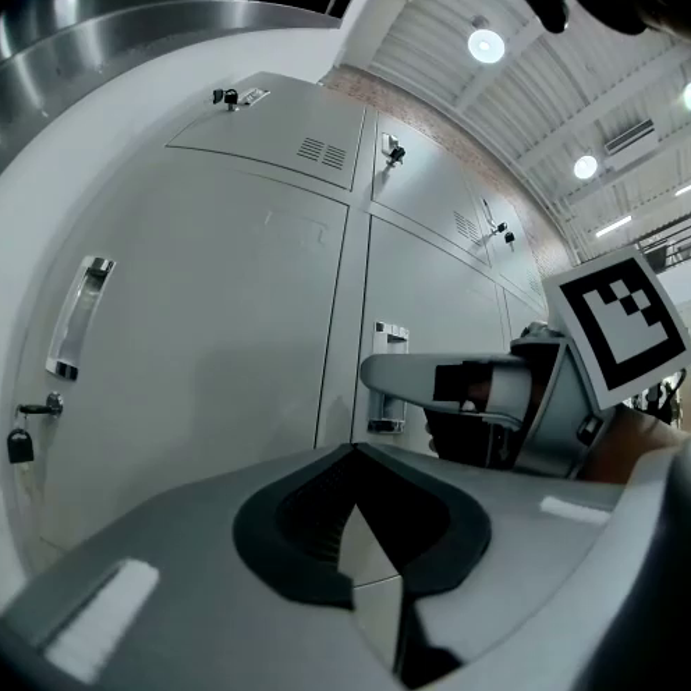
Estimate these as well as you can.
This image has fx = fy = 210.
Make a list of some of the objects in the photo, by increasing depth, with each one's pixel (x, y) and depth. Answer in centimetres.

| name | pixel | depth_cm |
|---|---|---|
| grey metal locker | [442, 304] | 25.4 |
| grey metal locker | [429, 188] | 32.2 |
| grey metal locker | [520, 314] | 35.3 |
| grey metal locker | [514, 262] | 40.7 |

